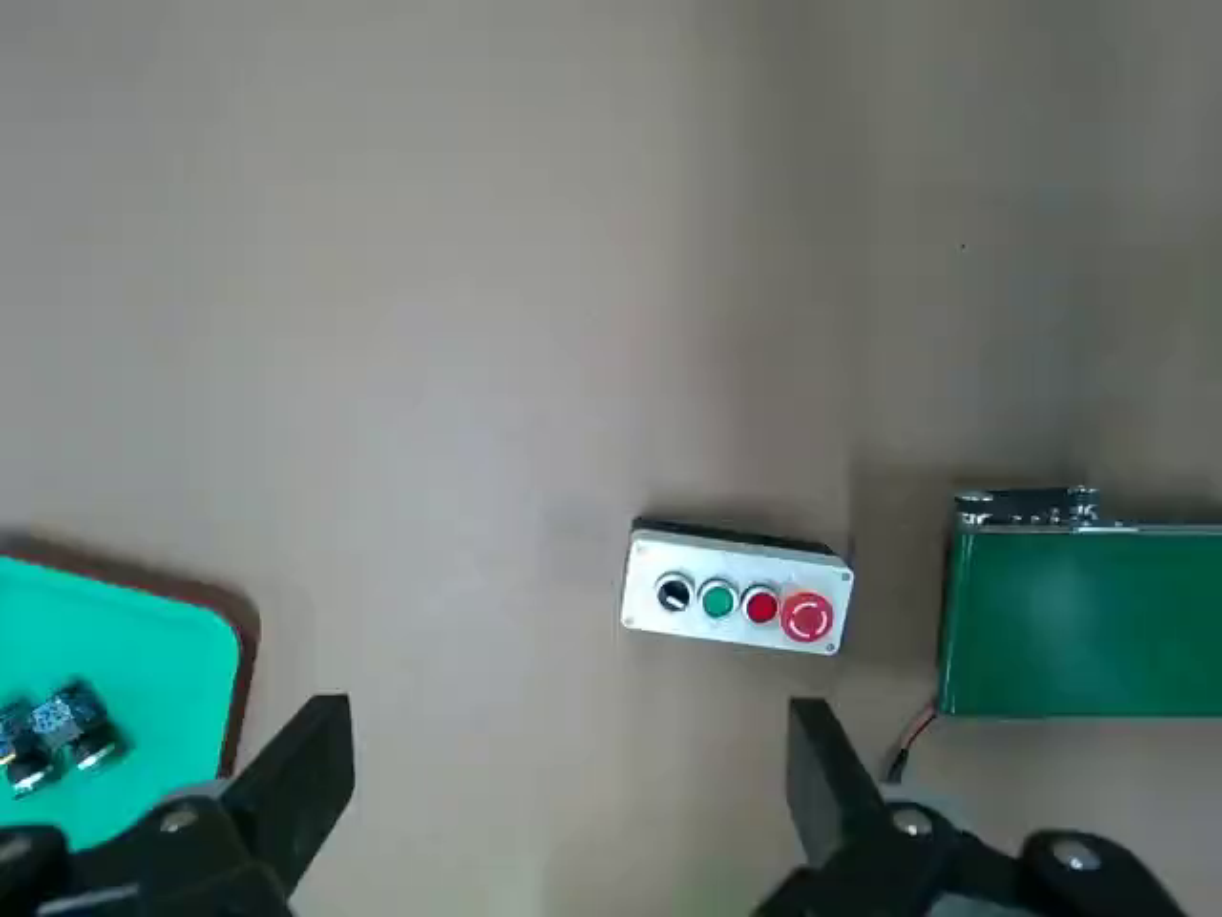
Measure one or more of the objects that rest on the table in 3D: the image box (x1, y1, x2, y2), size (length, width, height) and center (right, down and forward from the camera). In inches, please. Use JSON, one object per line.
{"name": "push button control box", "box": [621, 520, 853, 655], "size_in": [6.7, 3.0, 3.4], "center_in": [3.8, 3.8, 23.0]}

